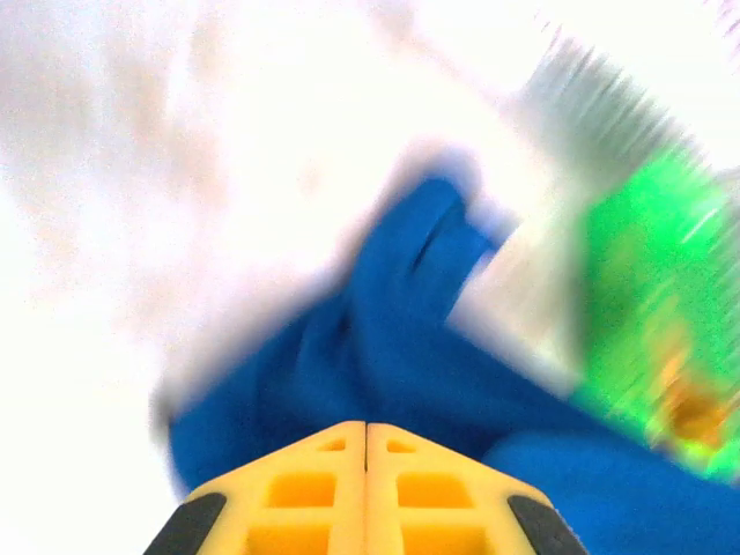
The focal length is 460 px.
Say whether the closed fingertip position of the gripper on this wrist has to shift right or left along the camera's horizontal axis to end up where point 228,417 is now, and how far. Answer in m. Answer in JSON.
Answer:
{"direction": "left", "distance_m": 0.087}

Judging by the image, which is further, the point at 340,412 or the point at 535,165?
the point at 535,165

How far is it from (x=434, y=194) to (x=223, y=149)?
201 mm

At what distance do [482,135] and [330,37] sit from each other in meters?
0.211

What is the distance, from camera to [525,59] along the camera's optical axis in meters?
0.543

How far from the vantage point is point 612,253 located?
546 mm

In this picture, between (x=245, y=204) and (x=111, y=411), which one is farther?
(x=245, y=204)

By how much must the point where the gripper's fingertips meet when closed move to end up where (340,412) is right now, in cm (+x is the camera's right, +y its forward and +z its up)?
(-1.5, 20.9, -5.3)

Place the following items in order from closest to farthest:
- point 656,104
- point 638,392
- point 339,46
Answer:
point 339,46 < point 638,392 < point 656,104

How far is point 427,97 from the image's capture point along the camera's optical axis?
0.474 m

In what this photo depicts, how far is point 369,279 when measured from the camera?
370mm

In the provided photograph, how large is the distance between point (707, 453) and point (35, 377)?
726mm

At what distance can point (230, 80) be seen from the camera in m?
0.338

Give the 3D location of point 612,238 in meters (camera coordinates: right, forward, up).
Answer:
(0.305, 0.551, 0.052)

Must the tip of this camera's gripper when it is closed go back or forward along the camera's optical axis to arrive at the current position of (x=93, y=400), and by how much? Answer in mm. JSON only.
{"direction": "forward", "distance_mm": 160}

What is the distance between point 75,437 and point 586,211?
23.88 inches

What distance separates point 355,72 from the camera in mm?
418

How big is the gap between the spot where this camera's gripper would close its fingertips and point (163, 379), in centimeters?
22.3

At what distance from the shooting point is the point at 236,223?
0.323 meters

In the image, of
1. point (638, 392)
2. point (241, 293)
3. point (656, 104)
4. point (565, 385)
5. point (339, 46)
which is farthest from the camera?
point (656, 104)

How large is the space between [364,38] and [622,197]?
0.360 m

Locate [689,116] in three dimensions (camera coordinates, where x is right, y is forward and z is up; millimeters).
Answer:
(442, 607, 223)

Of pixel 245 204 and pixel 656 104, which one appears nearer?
pixel 245 204

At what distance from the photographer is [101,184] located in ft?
0.898

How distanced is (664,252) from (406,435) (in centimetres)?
77.4

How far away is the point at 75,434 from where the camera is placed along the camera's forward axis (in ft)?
0.809

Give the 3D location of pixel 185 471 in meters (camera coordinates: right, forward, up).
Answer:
(-0.107, 0.272, -0.114)
